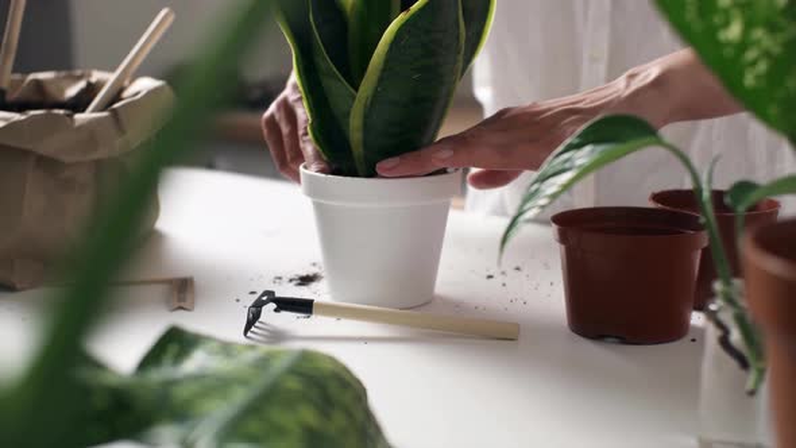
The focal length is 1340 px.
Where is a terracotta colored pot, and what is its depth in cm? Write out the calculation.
Pixel: (629, 271)
Edge pixels: (555, 230), (691, 306)
Size in pixels = √((691 - 555)² + (306 - 230)²) = 156 px
Real size ≈ 10.6 cm
Depth = focal length × real size / size in pixels = 1340 × 10.6 / 156 = 91.1 cm
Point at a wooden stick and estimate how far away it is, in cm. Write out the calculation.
Pixel: (418, 320)
Edge pixels: (313, 306), (518, 331)
Size in pixels = √((518 - 313)² + (331 - 306)²) = 207 px
Real size ≈ 14.5 cm
Depth = focal length × real size / size in pixels = 1340 × 14.5 / 207 = 93.9 cm
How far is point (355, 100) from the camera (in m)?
0.94
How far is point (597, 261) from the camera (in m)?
0.90
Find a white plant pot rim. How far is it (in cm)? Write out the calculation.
Pixel: (381, 189)
Edge pixels: (301, 188), (460, 189)
Size in pixels = √((460 - 301)² + (189 - 188)²) = 159 px
Real size ≈ 11.4 cm
Depth = focal length × real size / size in pixels = 1340 × 11.4 / 159 = 96.1 cm
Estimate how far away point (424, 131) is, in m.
0.97
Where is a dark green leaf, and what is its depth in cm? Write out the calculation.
Pixel: (582, 161)
Edge pixels: (501, 242), (641, 119)
Size in pixels = √((641 - 501)² + (242 - 119)²) = 186 px
Real size ≈ 9.4 cm
Depth = focal length × real size / size in pixels = 1340 × 9.4 / 186 = 67.7 cm
